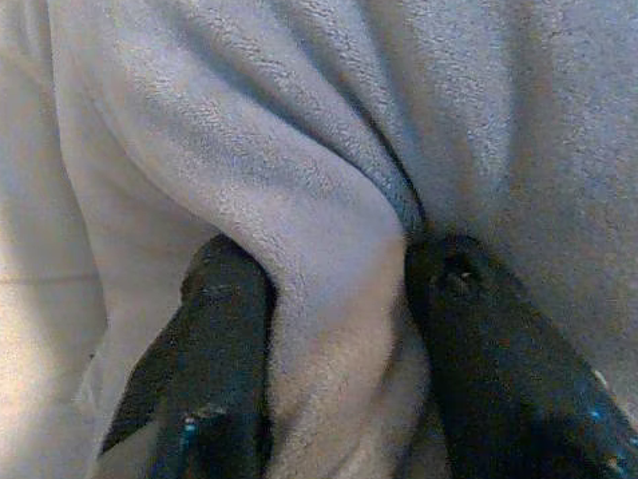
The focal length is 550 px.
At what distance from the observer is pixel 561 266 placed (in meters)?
0.084

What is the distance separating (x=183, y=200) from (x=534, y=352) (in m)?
0.054

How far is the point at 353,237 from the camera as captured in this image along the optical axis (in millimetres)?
84

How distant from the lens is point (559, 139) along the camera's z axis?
0.256ft

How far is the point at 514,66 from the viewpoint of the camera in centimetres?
7.9

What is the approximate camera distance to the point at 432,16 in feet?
0.257

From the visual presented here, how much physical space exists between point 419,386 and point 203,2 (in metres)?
0.067

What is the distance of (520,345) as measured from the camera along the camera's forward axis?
0.223 ft

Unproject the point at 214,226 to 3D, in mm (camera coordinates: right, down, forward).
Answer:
(-17, -2, 88)

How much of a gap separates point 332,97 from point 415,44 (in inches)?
0.58

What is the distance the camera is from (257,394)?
6.2cm

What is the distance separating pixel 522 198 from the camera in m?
0.085

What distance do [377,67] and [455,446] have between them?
2.21 inches

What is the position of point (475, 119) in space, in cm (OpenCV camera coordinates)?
(2.4, -1.8, 8.2)

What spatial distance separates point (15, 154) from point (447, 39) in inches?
5.22

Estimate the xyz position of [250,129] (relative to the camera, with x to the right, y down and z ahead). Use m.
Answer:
(-0.010, -0.017, 0.083)

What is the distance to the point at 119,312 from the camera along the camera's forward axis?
134 mm
